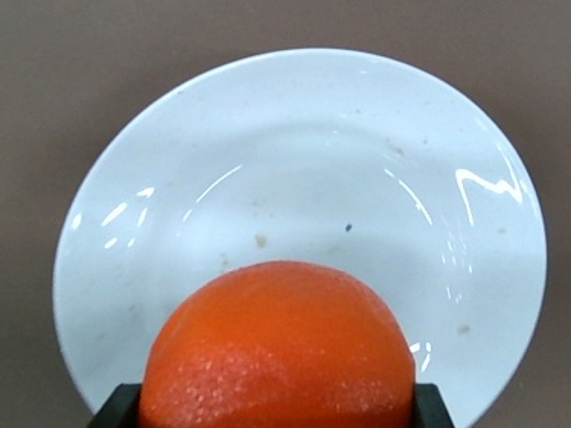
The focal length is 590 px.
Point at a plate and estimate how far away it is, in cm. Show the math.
Pixel: (341, 159)
Endpoints: (66, 221), (545, 247)
Apparent size = √((545 - 66)² + (247 - 221)²) = 480 px
Physical size ≈ 21.4 cm
Depth = focal length · physical size / apparent size = 590 · 21.4 / 480 = 26.3 cm
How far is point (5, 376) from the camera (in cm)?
29.1
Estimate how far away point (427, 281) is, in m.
0.307
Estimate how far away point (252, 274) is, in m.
0.158
